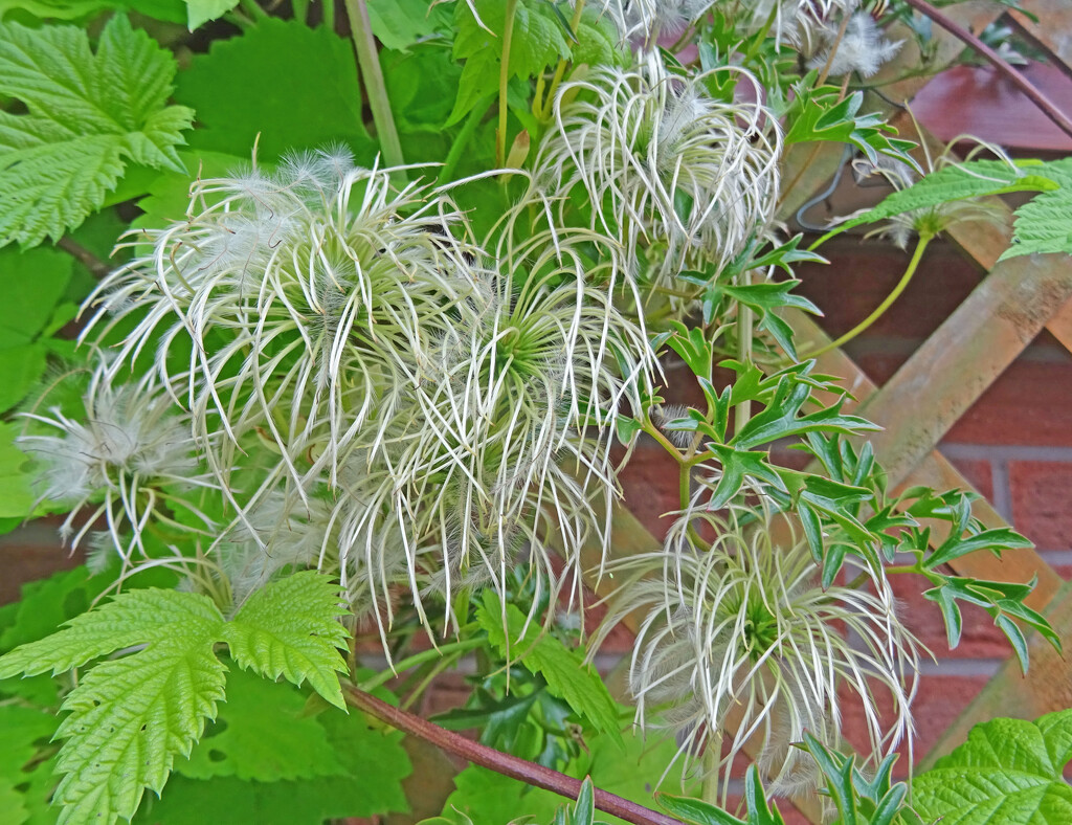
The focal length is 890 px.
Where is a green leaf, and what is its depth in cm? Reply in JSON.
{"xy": [958, 188], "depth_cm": 23.7}
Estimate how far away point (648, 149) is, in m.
0.22
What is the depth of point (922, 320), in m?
0.34
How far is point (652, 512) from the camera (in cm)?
33.9
